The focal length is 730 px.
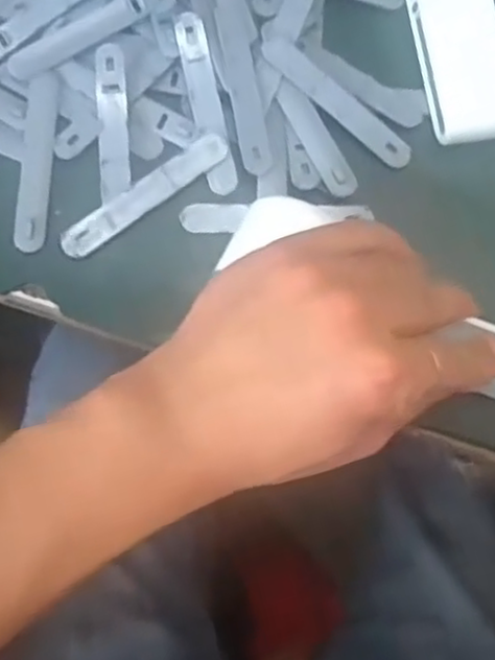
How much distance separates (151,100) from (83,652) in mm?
319

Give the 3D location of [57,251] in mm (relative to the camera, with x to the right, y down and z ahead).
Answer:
(-93, -39, 360)

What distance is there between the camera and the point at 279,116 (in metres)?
0.364

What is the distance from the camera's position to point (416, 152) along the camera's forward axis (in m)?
0.371

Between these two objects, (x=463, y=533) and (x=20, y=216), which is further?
(x=463, y=533)

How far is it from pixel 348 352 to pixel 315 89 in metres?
0.170

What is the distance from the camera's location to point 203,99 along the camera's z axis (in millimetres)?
365

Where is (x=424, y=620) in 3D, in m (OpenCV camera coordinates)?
(0.124, 0.201, 0.536)

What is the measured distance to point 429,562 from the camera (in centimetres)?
55.7

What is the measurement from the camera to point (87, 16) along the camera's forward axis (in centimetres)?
36.9

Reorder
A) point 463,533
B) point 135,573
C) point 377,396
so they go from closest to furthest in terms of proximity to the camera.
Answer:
point 377,396 < point 135,573 < point 463,533

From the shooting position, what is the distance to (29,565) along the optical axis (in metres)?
0.254

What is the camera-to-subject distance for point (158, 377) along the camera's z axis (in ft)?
0.912

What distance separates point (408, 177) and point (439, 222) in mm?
29

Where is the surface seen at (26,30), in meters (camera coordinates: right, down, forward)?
(-0.115, -0.155, 0.368)

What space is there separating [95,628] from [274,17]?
366 mm

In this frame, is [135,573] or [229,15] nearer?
[229,15]

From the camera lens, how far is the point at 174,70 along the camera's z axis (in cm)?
36.8

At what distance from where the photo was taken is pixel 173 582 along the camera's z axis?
20.13 inches

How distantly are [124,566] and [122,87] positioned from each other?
29.9 cm

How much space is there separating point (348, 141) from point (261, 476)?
0.182 m

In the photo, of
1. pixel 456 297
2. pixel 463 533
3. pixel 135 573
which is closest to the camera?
pixel 456 297
